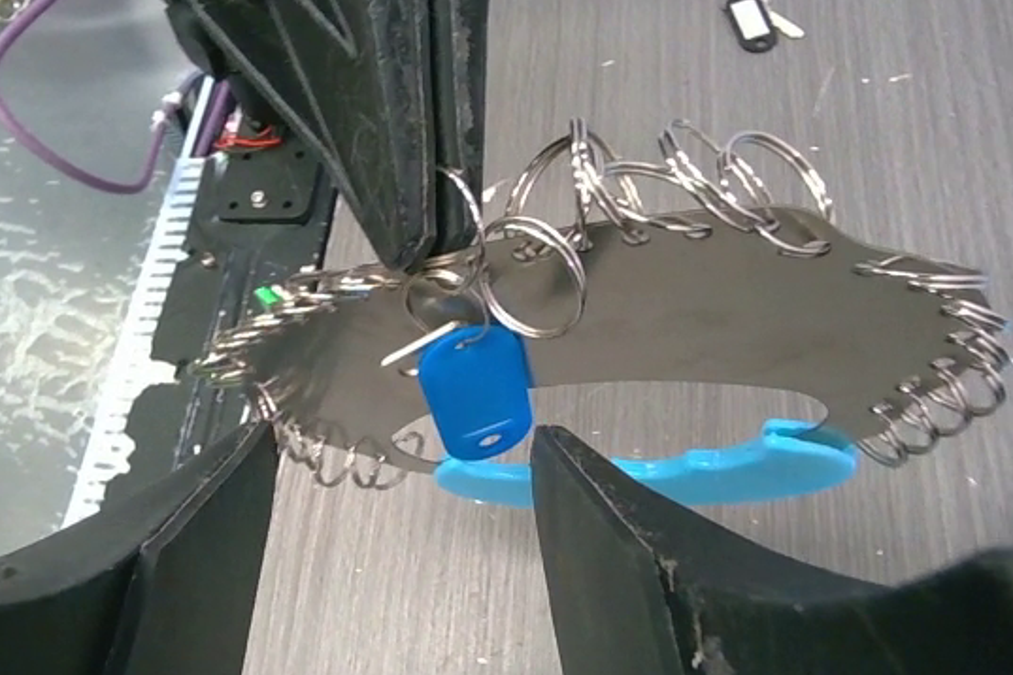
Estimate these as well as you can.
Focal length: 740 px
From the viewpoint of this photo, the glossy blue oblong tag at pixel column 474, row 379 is 0.15 m away.
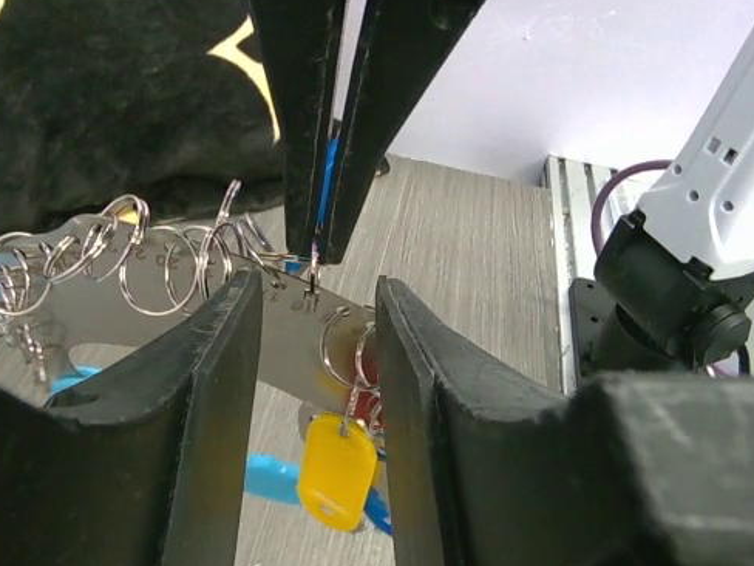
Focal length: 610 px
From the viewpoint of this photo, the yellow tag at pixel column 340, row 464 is 0.16 m away.
